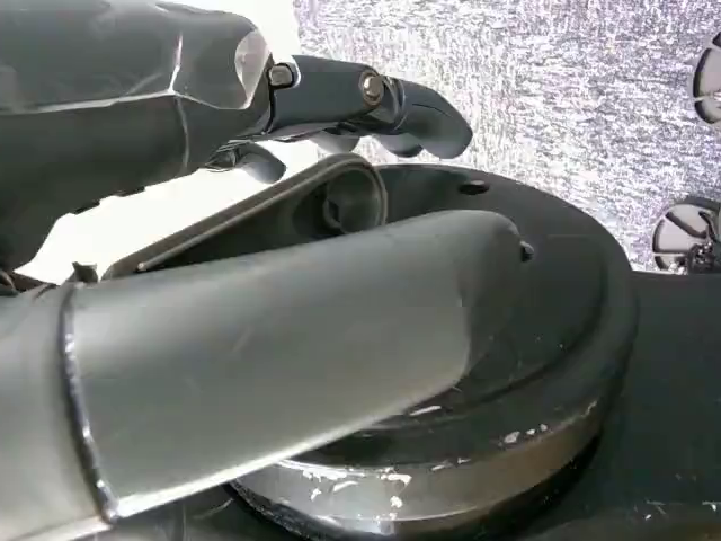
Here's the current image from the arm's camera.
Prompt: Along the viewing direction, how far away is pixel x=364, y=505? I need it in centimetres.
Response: 8.5 centimetres

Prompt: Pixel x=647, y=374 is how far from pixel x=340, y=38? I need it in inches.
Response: 45.3 inches

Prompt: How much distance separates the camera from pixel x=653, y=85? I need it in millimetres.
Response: 640 millimetres

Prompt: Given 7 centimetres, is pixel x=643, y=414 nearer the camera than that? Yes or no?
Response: no

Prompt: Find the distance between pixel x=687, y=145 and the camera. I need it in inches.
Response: 25.0 inches

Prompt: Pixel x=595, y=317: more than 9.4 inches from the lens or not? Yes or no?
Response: no

